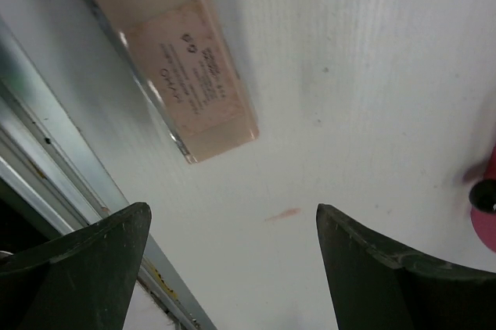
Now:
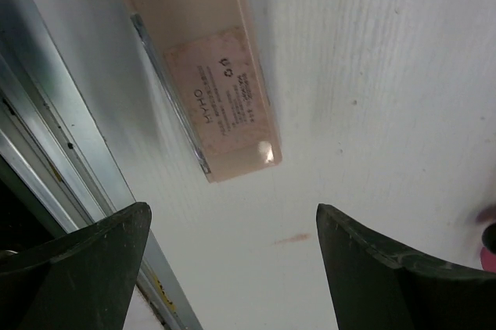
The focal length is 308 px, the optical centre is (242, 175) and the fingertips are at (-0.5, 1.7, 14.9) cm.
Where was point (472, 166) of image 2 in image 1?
[452, 126]
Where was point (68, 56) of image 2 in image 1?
[29, 48]
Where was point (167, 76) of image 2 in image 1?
[132, 58]
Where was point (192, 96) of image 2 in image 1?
[158, 76]
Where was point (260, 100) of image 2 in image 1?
[228, 74]
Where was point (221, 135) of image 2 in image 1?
[194, 114]
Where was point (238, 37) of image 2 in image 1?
[196, 11]
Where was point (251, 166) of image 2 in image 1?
[229, 143]
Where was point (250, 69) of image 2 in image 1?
[214, 42]
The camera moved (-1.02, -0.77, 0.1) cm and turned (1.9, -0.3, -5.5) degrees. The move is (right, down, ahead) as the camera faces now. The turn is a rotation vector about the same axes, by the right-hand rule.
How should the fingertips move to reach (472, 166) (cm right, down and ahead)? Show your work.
In image 1: (452, 126)
Lens distortion: small
Corrected for the turn = (452, 126) rotated by (-1.9, 0.3, 5.5) degrees = (457, 157)
Parallax in x = 457 − 472 = -15 px
Pixels from centre = 457 − 242 = 215 px
Depth = (focal length × move right − pixels from centre × move ahead) / parallax = (308 × (-1.02) − 215 × 0.1) / (-15) = (-314.16 − 21.5) / (-15) = -335.66 / (-15) = 22.4 cm
Right of the camera ≈ 16.9 cm
Down from the camera ≈ -0.6 cm
Offset = (right, down, depth) − fingertips = (16.9, -0.6, 22.4) − (-0.5, 1.7, 14.9) = (17.4, -2.3, 7.5) cm
Would closing now pinch that exact spot? no
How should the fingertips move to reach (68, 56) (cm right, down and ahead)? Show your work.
In image 1: (29, 48)
Lens distortion: small
Corrected for the turn = (29, 48) rotated by (-1.9, 0.3, 5.5) degrees = (47, 41)
Parallax in x = 47 − 68 = -21 px
Pixels from centre = 47 − 242 = -195 px
Depth = (focal length × move right − pixels from centre × move ahead) / parallax = (308 × (-1.02) − (-195) × 0.1) / (-21) = (-314.16 − (-19.5)) / (-21) = -294.66 / (-21) = 14.0 cm
Right of the camera = (x − centre x) × depth / focal length = (68 − 242) × 14.0 / 308 = -7.9 cm
Down from the camera = (y − centre y) × depth / focal length = (56 − 175) × 14.0 / 308 = -5.4 cm
Offset = (right, down, depth) − fingertips = (-7.9, -5.4, 14.0) − (-0.5, 1.7, 14.9) = (-7.4, -7.1, -0.9) cm
Would closing now pinch that exact spot? no
